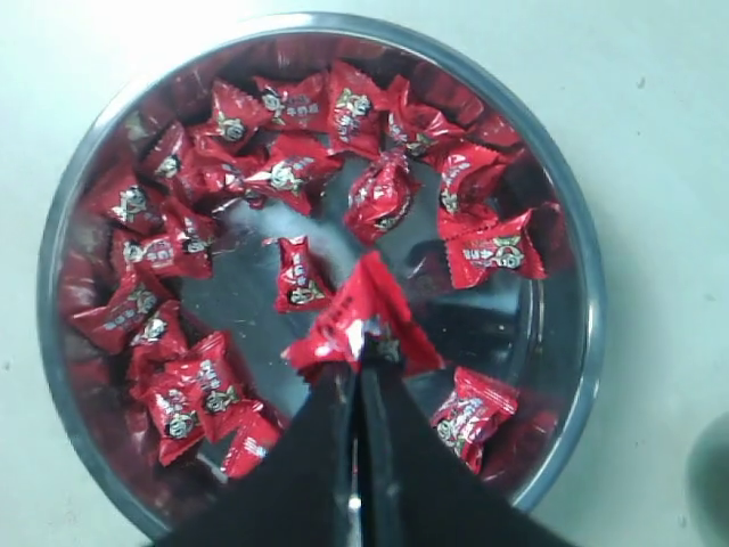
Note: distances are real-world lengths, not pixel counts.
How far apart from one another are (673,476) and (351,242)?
0.168 metres

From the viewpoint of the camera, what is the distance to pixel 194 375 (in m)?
0.250

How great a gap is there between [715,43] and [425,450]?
0.236 meters

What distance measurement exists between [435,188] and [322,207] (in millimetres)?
52

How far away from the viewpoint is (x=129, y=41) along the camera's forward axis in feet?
0.919

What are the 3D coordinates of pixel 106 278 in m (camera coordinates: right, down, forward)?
(-0.119, 0.013, 0.263)

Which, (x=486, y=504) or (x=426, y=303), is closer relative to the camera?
(x=486, y=504)

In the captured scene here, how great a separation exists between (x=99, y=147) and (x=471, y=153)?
0.154 m

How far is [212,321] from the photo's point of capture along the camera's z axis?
268 millimetres

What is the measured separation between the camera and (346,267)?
257mm

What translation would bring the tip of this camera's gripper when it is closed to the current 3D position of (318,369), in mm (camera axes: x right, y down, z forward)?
(-9, -6, 2)

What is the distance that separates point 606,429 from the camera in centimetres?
24.1

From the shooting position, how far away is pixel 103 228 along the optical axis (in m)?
0.256

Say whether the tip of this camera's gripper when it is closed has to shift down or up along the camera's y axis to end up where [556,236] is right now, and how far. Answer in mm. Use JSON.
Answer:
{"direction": "up", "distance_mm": 37}

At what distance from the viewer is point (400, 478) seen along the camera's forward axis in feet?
0.242

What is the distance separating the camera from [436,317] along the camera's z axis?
25.0 centimetres

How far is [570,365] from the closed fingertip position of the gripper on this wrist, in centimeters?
12.1

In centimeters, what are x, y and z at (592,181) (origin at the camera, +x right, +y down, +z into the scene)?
(9.9, -2.9, 24.3)

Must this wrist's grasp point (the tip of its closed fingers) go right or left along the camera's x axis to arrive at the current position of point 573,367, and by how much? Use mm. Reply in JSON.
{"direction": "right", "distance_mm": 78}

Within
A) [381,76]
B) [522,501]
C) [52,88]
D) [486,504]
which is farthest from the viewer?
[52,88]

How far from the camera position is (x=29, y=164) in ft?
0.947

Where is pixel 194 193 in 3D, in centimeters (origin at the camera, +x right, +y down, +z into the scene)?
(-7.4, -2.5, 24.9)

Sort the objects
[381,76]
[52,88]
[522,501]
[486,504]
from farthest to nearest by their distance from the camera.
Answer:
[52,88], [381,76], [522,501], [486,504]

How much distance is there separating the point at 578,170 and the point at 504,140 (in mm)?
43

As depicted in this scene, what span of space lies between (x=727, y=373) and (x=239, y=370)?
0.688ft

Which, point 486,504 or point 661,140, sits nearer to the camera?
point 486,504
